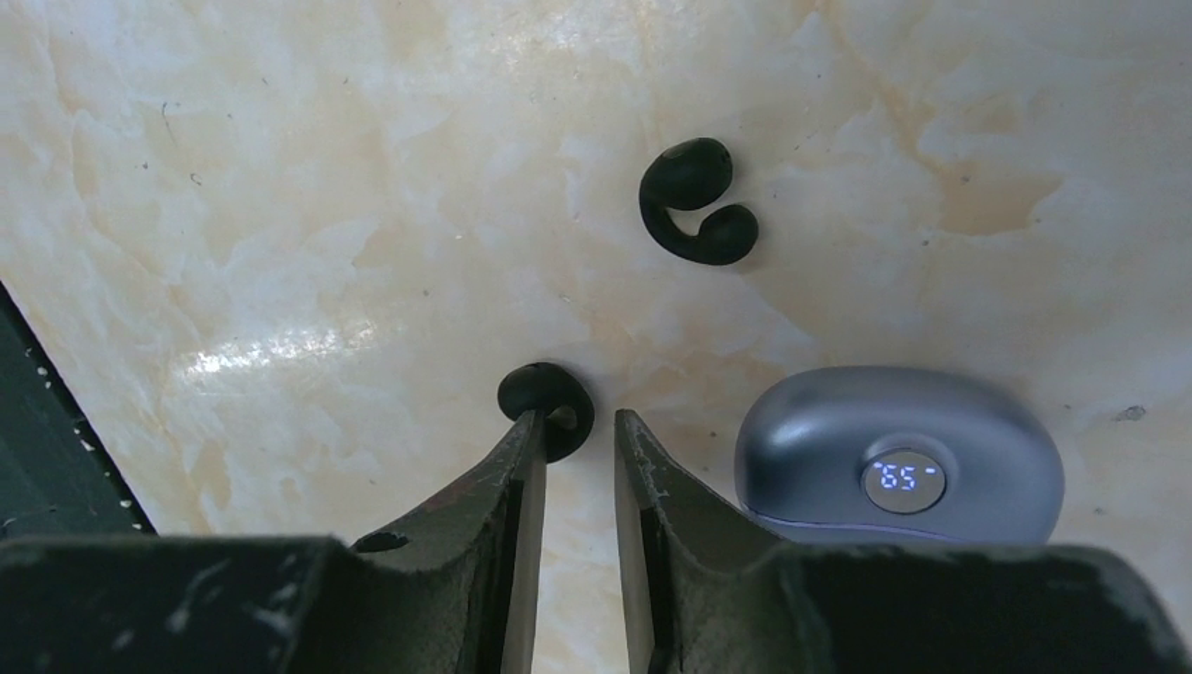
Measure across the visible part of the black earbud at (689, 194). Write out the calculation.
Physical size: about 2.6 cm
Edges: (670, 149), (718, 264)
Apparent size = sqrt((718 - 670)^2 + (264 - 149)^2) = 125 px
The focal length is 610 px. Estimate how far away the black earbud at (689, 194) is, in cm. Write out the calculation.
Distance from the camera = focal length * physical size / apparent size = 610 * 2.6 / 125 = 12.7 cm
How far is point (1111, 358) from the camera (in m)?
0.125
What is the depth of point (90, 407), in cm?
20.7
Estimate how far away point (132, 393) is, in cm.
20.0
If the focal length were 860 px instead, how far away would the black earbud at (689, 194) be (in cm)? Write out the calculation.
Distance from the camera = focal length * physical size / apparent size = 860 * 2.6 / 125 = 17.9 cm
